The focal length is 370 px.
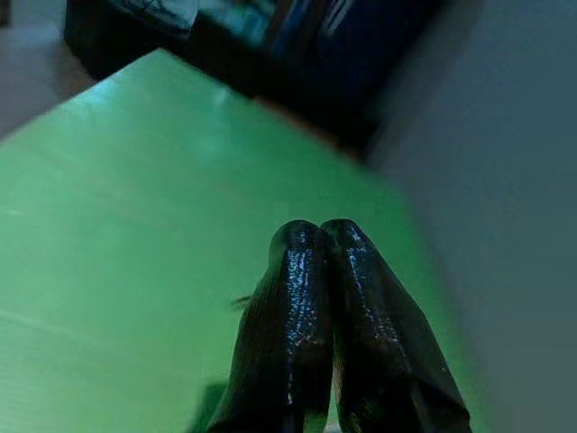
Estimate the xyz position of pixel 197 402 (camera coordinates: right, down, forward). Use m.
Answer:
(-0.049, 0.102, 0.195)

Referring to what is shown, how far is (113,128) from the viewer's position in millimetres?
327

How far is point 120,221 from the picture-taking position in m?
0.256

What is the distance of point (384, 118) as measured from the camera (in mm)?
885

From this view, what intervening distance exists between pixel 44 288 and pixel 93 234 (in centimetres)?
4.9

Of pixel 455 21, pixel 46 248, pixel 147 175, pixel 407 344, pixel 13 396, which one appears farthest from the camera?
pixel 455 21

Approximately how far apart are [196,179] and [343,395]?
11.69 inches

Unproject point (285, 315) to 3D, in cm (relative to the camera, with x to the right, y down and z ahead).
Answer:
(-0.1, 1.7, 6.2)

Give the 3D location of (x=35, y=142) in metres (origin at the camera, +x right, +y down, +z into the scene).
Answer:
(-0.187, -0.052, 0.266)

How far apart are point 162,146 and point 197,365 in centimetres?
21.7

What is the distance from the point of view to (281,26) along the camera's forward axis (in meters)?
1.059

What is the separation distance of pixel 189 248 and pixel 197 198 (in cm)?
6.3

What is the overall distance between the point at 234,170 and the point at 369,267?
32.8 centimetres

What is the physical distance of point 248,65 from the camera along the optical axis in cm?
82.0

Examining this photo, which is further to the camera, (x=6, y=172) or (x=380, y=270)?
(x=6, y=172)

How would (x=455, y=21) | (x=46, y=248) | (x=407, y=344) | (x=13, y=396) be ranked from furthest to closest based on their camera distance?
1. (x=455, y=21)
2. (x=46, y=248)
3. (x=13, y=396)
4. (x=407, y=344)

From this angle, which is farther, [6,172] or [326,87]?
[326,87]

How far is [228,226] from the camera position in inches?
12.35

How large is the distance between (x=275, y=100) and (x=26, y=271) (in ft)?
2.377

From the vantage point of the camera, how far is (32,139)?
0.873 ft

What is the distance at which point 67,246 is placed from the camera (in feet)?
0.721

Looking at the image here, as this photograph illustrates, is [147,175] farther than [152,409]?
Yes

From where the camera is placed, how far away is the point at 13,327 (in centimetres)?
17.6
